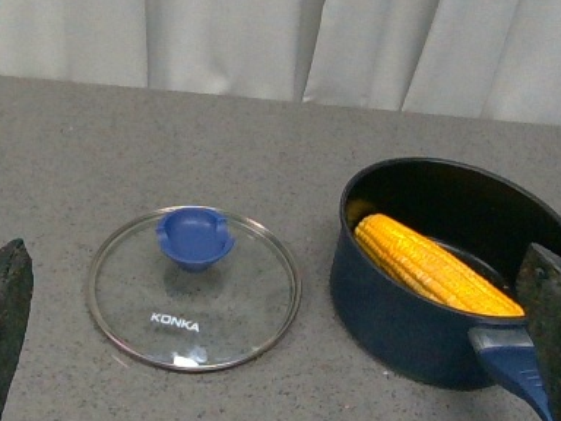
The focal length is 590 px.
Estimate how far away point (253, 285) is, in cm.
46.9
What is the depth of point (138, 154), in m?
0.618
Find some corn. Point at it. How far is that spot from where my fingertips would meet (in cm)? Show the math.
Where the fingertips would meet: at (276, 261), depth ≈ 10.2 cm
Corn: at (403, 255), depth ≈ 42.4 cm
Forward = object depth - fingertip depth = 42.4 - 10.2 = 32.2 cm
Right of the fingertips ≈ 12.6 cm
Down from the fingertips ≈ 5.4 cm
Total distance = √(forward² + right² + down²) = √(32.2² + 12.6² + 5.4²) = 35.0 cm
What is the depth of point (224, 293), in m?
0.461
